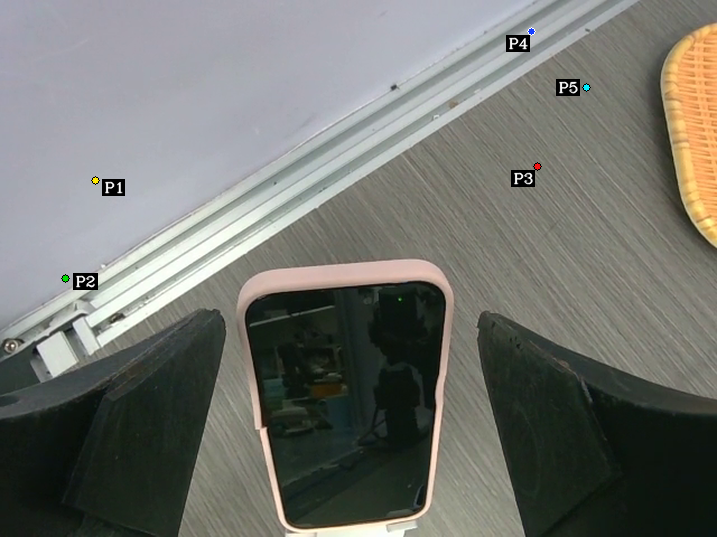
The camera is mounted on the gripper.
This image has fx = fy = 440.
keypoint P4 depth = 39 cm
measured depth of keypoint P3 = 34 cm
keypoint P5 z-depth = 35 cm
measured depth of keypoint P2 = 33 cm
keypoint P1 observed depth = 28 cm
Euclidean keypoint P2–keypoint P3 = 37 cm
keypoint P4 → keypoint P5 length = 8 cm
